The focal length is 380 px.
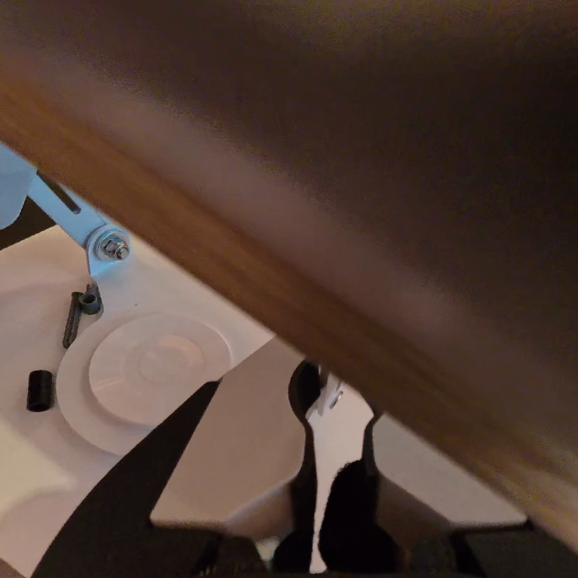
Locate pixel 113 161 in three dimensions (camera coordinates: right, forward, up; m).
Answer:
(-0.018, 0.047, 0.013)

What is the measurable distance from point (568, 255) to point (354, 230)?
1.8 cm

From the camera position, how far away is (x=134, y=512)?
63mm

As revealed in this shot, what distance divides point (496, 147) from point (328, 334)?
2.2 centimetres

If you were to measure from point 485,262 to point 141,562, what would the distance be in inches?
2.49

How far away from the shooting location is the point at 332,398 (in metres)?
0.193

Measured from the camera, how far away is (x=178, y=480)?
0.068 m

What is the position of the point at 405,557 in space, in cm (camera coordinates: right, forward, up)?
(4.8, 13.7, -11.1)

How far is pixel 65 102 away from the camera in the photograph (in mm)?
48

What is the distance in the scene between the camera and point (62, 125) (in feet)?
0.159

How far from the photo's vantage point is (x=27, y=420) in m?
0.166

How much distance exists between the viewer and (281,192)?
0.039 metres

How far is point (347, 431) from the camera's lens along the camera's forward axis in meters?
0.180

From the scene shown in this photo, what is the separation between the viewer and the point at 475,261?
1.25 inches

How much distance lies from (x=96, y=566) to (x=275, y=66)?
6.9 centimetres

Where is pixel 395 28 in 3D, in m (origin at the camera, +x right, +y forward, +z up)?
(0.009, 0.031, 0.019)
